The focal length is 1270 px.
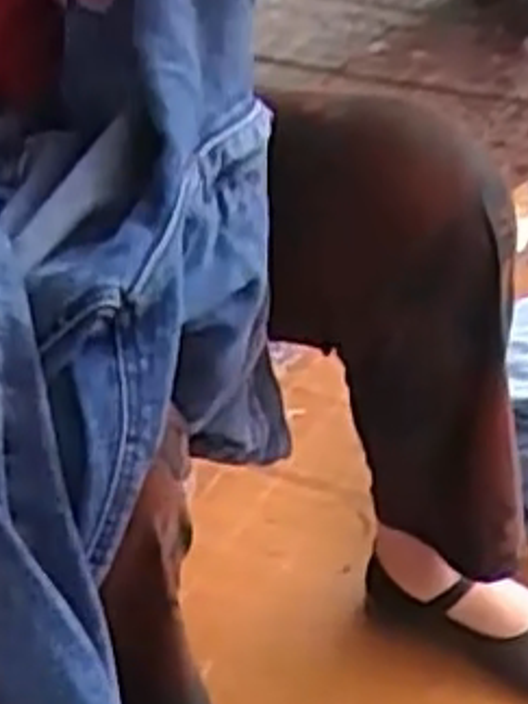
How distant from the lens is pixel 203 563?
3.463 feet

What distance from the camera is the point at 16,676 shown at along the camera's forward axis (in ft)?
1.704

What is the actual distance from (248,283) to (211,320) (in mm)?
26

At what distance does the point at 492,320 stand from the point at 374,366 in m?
0.090

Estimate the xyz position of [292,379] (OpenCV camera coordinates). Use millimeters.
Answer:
(28, 28, 1272)

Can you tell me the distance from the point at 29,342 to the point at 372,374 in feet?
1.186

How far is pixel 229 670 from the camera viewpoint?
96.5 centimetres

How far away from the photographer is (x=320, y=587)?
1046 millimetres

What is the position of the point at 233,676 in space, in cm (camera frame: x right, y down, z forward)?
(-2.4, 25.0, 96.1)

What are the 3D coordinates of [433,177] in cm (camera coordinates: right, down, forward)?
(9.8, -10.0, 74.7)

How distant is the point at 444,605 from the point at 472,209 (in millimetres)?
335

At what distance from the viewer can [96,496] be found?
53.2 centimetres

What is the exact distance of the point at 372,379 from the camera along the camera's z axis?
0.850 metres

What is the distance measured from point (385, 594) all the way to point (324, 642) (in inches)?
2.79

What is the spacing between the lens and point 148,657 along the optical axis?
59.0cm

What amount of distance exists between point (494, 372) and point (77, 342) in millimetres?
363

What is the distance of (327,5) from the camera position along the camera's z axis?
1997mm

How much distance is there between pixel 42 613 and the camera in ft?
1.706
